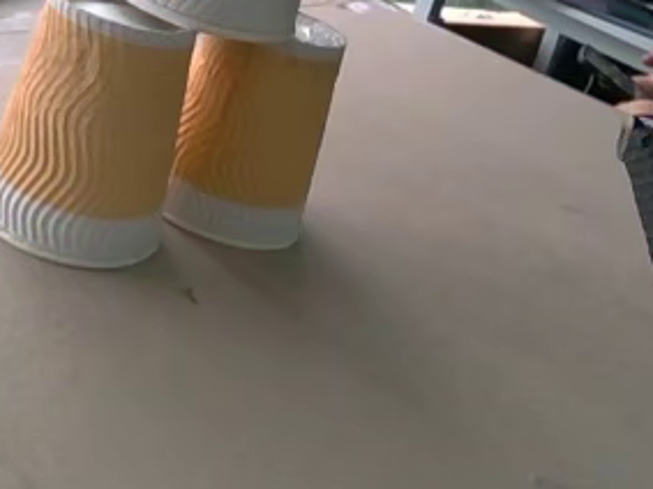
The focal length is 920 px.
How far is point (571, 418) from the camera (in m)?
0.304
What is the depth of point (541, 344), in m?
0.346
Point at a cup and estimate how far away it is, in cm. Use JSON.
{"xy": [88, 132], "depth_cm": 30.3}
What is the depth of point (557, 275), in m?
0.410
